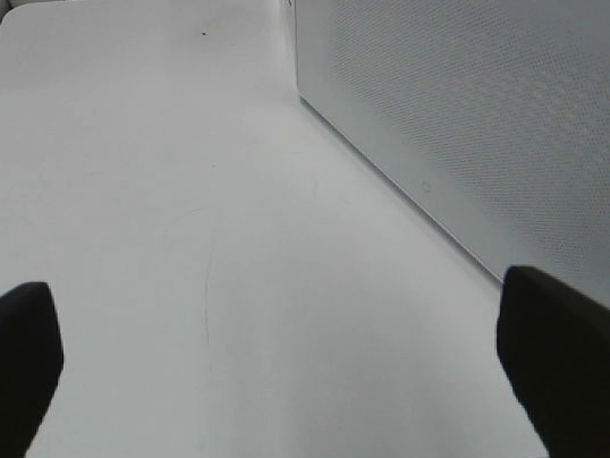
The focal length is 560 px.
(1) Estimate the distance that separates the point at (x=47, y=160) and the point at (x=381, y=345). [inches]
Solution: ~13.4 inches
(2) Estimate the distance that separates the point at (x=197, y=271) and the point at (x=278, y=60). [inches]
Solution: ~10.5 inches
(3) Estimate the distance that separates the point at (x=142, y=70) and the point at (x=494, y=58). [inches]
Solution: ~15.5 inches
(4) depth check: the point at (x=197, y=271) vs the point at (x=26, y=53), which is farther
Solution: The point at (x=26, y=53)
